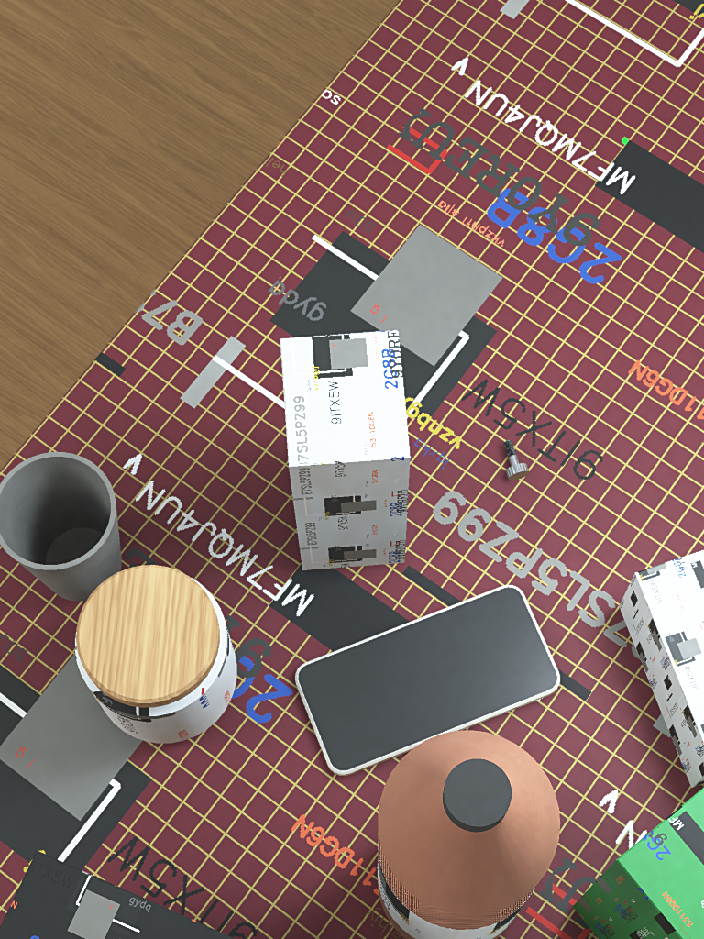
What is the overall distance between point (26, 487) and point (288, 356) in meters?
0.202

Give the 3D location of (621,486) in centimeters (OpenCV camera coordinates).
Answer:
(17.6, 1.1, 115.9)

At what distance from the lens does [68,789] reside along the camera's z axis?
1095 mm

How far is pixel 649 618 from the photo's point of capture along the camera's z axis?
1.060 metres

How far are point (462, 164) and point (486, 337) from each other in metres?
0.134

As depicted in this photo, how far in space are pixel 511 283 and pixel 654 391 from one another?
122 mm

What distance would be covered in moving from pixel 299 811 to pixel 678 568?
0.902 feet

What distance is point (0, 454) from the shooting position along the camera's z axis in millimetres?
2185

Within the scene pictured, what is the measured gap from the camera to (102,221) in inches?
90.33

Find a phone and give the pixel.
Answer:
[426, 679]

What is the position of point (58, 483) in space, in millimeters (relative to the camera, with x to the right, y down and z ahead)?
(-181, 9, 1090)

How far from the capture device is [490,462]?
1166 millimetres

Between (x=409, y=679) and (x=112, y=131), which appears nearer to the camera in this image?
(x=409, y=679)

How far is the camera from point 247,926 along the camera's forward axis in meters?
1.066

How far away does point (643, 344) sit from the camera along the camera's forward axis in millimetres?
1193

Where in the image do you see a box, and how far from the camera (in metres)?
(347, 447), 0.961 metres

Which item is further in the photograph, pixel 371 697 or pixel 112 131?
pixel 112 131

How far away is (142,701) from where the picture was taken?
100.8 cm

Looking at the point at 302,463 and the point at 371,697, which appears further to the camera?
the point at 371,697
